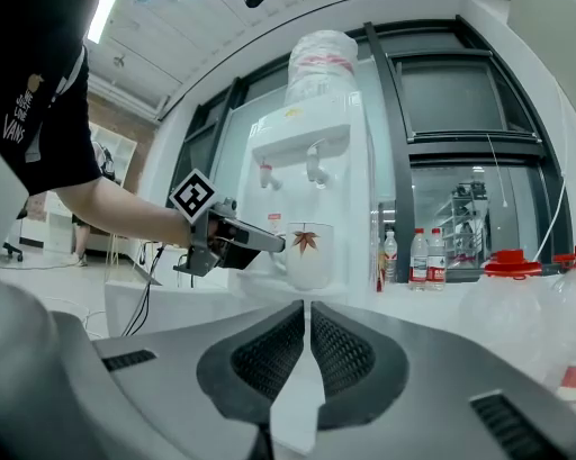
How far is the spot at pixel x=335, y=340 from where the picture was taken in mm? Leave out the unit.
75

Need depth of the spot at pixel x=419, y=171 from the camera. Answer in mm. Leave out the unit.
768

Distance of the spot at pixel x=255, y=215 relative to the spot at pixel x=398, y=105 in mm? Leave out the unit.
1093

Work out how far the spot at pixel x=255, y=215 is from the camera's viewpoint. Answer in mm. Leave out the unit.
408

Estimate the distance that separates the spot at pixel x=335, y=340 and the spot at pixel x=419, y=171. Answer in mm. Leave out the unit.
1068

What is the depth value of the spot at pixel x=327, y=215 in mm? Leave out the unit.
316

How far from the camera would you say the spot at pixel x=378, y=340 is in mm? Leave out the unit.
56

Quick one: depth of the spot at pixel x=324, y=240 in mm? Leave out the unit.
255

